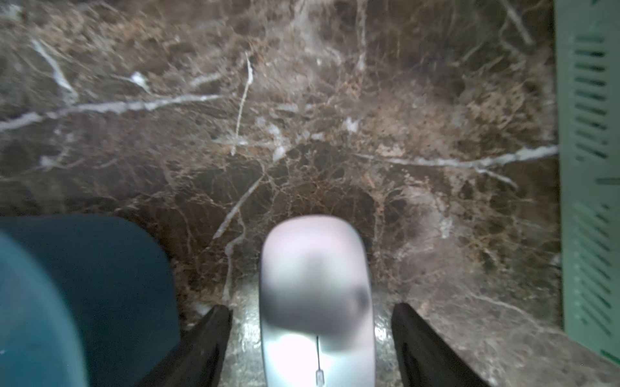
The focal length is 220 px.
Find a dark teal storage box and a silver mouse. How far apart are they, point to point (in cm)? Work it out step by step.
Dark teal storage box: at (84, 284), depth ≈ 7.1 cm
Silver mouse: at (316, 302), depth ≈ 10.4 cm
Gap in the image plane ≈ 8.0 cm
Depth gap = 10.4 - 7.1 = 3.3 cm
Distance = √(gap in the image plane² + depth gap²) = √(8.0² + 3.3²) = 8.7 cm
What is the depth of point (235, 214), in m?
0.13
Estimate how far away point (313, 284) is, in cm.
10.5
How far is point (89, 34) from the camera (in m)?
0.12
